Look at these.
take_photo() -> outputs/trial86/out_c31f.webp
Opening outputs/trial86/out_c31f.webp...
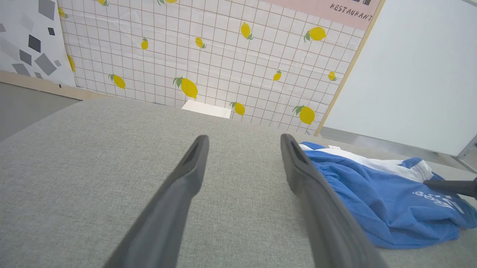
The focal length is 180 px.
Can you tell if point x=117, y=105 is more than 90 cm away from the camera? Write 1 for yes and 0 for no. 0
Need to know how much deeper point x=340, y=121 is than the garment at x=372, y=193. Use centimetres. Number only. 88.9
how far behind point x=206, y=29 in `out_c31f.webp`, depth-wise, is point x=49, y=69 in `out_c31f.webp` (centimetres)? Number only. 13.0
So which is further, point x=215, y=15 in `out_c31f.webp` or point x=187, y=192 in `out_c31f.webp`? point x=215, y=15 in `out_c31f.webp`
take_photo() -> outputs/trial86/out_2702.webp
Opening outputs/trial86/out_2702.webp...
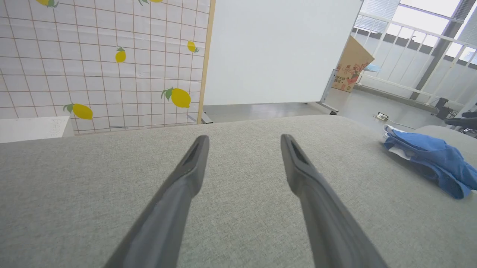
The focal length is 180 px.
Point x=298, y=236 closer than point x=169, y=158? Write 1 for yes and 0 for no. 1
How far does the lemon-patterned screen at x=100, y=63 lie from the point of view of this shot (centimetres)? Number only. 56.6
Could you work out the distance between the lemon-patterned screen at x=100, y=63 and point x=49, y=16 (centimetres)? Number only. 16.0
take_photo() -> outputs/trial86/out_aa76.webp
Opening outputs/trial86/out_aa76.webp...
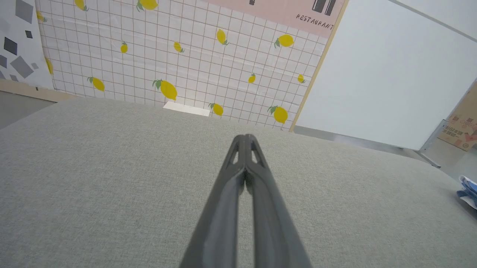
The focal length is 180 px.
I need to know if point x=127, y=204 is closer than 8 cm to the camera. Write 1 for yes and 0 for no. 0
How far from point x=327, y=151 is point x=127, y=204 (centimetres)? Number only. 40.5
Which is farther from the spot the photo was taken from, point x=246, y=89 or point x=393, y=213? point x=246, y=89
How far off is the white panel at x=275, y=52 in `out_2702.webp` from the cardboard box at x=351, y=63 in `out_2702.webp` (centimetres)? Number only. 184.6
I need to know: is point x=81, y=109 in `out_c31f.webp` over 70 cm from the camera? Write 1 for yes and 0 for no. 0
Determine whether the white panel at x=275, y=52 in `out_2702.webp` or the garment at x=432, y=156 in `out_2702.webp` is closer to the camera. garment
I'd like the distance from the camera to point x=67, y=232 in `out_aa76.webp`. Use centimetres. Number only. 16.5
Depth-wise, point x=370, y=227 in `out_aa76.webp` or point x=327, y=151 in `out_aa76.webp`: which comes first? point x=370, y=227 in `out_aa76.webp`
